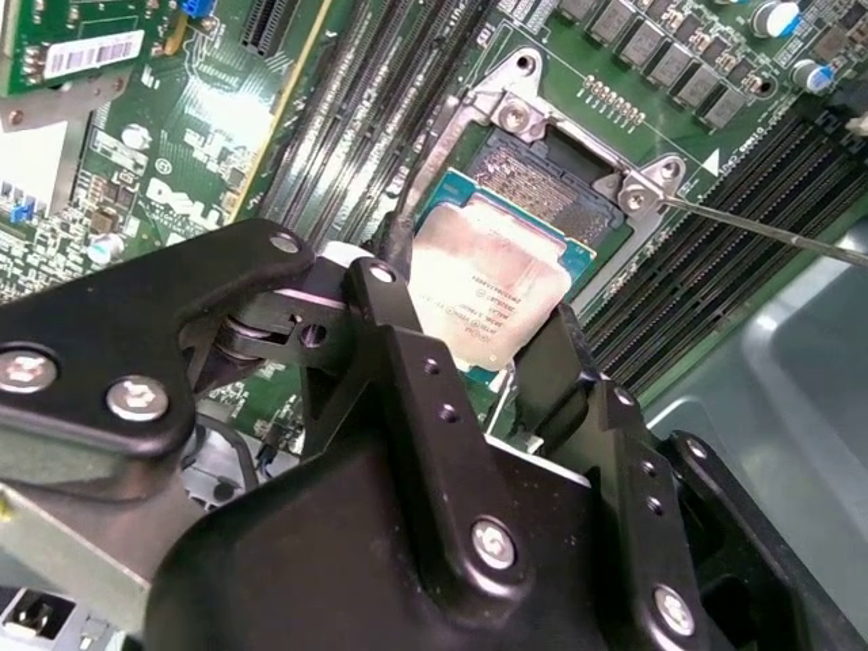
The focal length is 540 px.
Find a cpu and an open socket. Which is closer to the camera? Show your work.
Cpu: at (487, 289), depth ≈ 14.7 cm
Open socket: at (541, 167), depth ≈ 16.7 cm
Compare the depths: 14.7 < 16.7
Answer: cpu
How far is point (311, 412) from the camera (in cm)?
10.8
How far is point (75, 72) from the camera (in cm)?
11.3
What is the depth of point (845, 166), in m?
0.161
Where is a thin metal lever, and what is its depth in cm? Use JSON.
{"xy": [775, 233], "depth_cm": 12.6}
